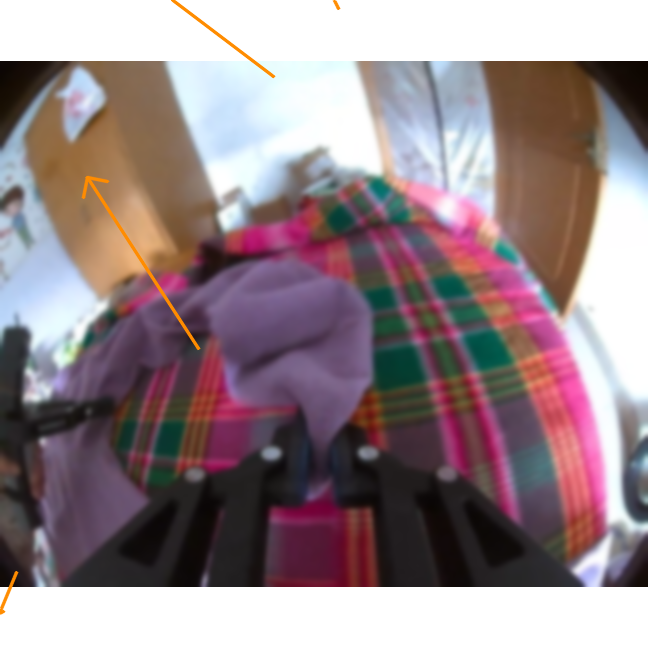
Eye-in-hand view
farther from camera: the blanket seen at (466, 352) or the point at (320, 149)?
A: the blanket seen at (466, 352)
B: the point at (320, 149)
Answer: B: the point at (320, 149)
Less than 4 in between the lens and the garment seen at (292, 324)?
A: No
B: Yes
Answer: A: No
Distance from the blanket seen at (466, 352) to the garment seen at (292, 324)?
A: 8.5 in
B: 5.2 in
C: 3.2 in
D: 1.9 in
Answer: B: 5.2 in
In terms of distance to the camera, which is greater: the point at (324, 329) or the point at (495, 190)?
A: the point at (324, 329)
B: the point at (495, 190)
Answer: B: the point at (495, 190)
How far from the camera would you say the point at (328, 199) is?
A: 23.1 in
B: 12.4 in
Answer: B: 12.4 in
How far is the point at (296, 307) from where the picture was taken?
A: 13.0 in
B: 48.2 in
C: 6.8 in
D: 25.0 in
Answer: C: 6.8 in
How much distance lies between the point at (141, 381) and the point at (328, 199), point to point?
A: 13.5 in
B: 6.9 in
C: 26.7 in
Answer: A: 13.5 in
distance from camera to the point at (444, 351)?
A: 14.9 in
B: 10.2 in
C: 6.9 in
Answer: C: 6.9 in
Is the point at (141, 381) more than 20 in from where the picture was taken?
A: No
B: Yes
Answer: A: No
